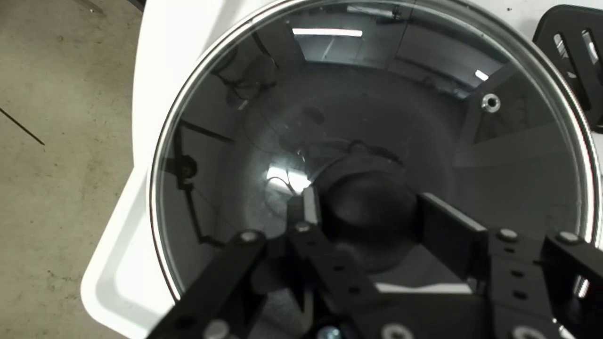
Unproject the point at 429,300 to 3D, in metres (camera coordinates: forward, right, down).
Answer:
(0.094, 0.035, 0.035)

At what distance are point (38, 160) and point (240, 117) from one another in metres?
1.15

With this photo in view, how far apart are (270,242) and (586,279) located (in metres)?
0.10

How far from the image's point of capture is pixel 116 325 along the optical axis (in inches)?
11.93

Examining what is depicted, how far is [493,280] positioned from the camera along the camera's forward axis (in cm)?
9.2

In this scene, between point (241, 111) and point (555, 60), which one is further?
point (555, 60)

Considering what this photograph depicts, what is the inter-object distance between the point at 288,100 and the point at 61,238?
116.1 cm

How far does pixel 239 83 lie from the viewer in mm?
204

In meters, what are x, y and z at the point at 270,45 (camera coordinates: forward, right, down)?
(0.201, -0.018, -0.072)

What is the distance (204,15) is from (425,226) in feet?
0.89

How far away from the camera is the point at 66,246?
42.06 inches

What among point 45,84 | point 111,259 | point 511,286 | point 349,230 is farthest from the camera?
point 45,84

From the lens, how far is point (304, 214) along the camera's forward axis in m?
0.14

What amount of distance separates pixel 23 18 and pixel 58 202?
0.58 m

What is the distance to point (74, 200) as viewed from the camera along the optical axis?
106.2cm

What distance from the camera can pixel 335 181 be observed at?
154 millimetres

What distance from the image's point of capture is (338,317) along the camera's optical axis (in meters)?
0.08

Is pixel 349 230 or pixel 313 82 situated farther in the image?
pixel 313 82

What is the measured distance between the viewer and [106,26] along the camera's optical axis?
1.05m

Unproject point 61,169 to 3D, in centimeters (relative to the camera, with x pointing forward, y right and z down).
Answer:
(106.0, -73.7, -0.2)

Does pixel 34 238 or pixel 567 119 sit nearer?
pixel 567 119

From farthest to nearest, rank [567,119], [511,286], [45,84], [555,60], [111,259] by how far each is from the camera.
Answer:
[45,84]
[111,259]
[555,60]
[567,119]
[511,286]

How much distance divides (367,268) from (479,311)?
6.3 centimetres
